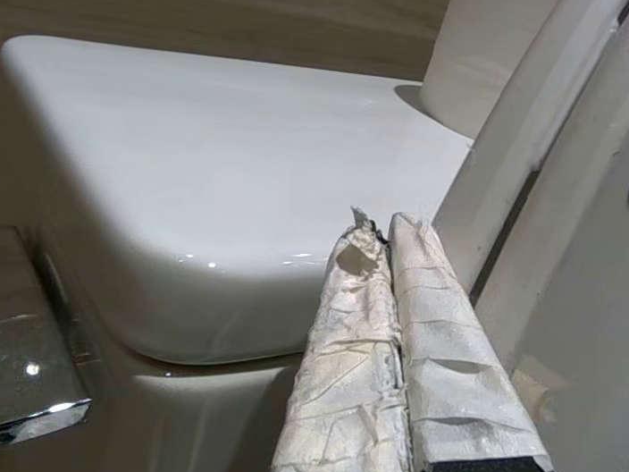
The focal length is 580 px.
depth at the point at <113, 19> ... 339 millimeters.
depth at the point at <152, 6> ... 348 millimeters.
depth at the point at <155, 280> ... 131 millimeters.
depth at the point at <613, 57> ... 118 millimeters.
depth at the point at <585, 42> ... 118 millimeters.
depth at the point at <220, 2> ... 371 millimeters.
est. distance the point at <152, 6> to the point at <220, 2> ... 44 millimeters.
